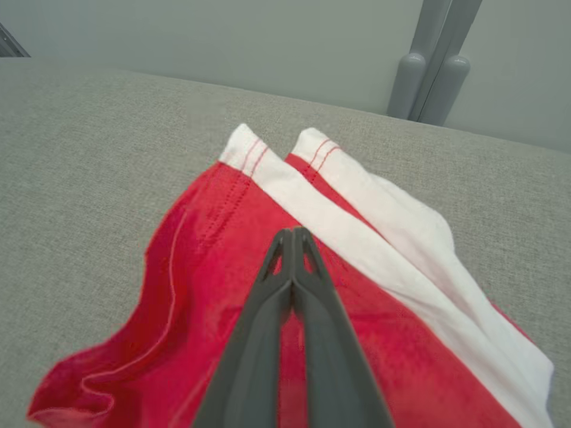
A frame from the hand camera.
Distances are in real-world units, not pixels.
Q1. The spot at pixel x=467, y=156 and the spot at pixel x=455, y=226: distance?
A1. around 6.8 cm

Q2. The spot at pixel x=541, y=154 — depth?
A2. around 21.6 cm

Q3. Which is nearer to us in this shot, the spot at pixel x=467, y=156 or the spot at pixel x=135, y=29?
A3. the spot at pixel x=467, y=156

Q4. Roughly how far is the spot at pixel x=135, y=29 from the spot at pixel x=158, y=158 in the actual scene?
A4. around 51.2 cm

